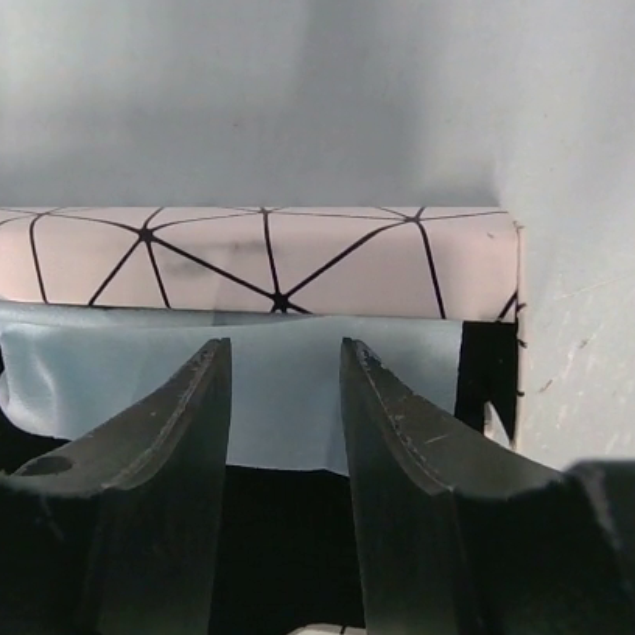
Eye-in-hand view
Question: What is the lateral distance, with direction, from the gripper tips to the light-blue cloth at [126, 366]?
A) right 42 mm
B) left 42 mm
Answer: B

